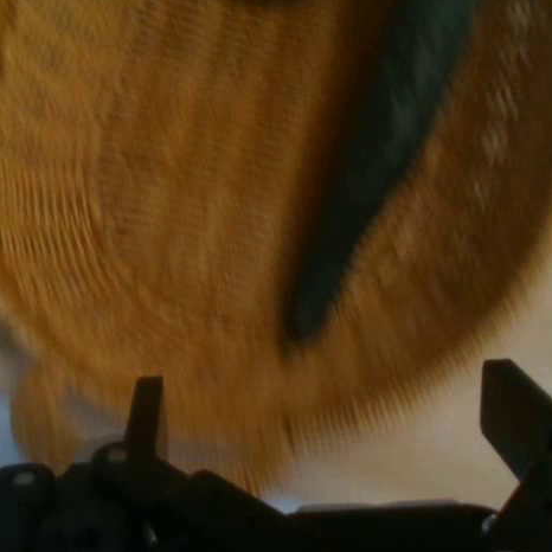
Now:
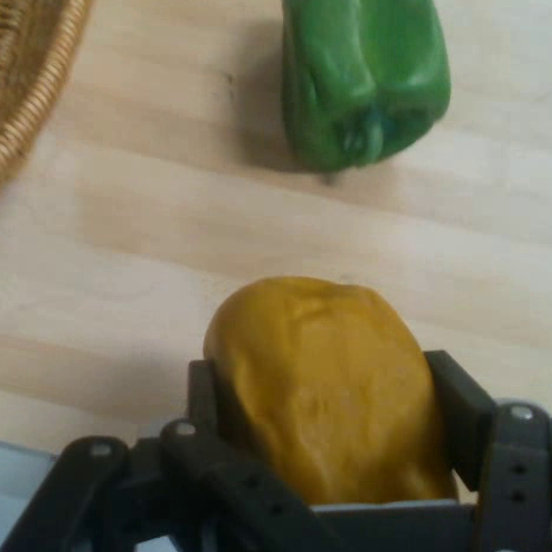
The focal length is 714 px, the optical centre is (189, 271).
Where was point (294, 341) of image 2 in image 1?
out of view
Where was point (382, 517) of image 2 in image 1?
on the gripper
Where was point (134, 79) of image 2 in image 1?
out of view
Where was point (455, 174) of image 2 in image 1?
out of view
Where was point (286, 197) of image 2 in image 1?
out of view
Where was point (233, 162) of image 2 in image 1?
out of view
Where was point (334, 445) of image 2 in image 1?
out of view
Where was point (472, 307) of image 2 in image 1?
out of view
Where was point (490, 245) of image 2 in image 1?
out of view
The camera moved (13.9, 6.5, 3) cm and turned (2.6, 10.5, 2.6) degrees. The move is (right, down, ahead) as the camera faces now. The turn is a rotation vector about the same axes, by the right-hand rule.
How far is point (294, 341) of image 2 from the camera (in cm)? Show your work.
Match in image 1: out of view, so can't triangulate
Estimated depth: about 15.9 cm
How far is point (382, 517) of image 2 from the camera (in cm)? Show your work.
Match in image 1: it moves with the camera, so can't triangulate
Estimated depth: about 11.0 cm
